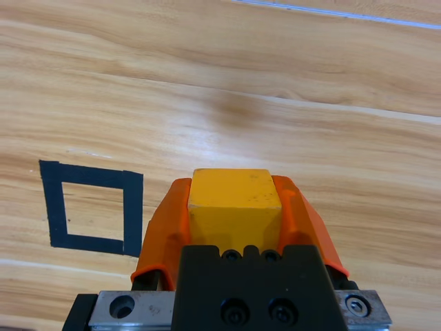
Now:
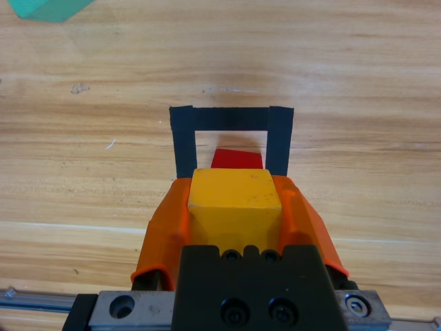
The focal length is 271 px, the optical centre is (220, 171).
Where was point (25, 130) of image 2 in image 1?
out of view
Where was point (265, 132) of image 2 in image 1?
[121, 190]
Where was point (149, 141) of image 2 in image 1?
[22, 185]
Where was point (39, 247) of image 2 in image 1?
out of view
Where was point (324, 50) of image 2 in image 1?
[163, 133]
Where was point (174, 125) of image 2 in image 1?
[44, 175]
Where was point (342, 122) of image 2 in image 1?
hidden
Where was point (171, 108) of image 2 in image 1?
[40, 161]
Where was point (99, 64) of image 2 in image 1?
out of view
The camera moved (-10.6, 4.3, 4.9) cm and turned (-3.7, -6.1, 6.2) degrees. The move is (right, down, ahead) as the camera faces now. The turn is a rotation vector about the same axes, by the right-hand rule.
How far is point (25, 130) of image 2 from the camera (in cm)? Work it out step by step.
In image 1: out of view, so can't triangulate
Estimated depth ≈ 24.9 cm
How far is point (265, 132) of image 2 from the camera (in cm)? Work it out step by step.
In image 1: (121, 190)
Lens distortion: small
Without the rotation = (121, 190) rotated by (3.7, 6.1, -6.2) degrees = (154, 181)
Parallax in x = 154 - 265 = -111 px
Pixels from centre = 154 - 220 = -66 px
Depth = (focal length · move right - pixels from centre · move ahead) / parallax = (271 · (-10.6) - (-66) · 4.9) / (-111) = (-2872.6 - (-323.4)) / (-111) = -2549.2 / (-111) = 23.0 cm
